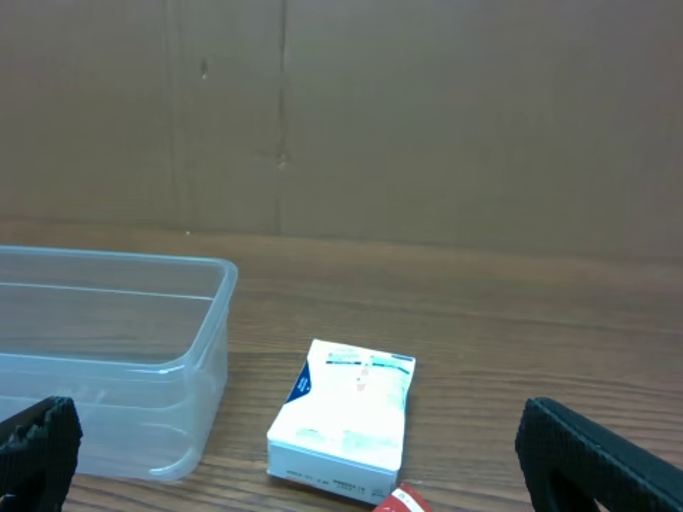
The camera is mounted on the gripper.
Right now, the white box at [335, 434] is 0.203 metres from the gripper tips.
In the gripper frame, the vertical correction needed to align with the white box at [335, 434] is 0.146 metres down.
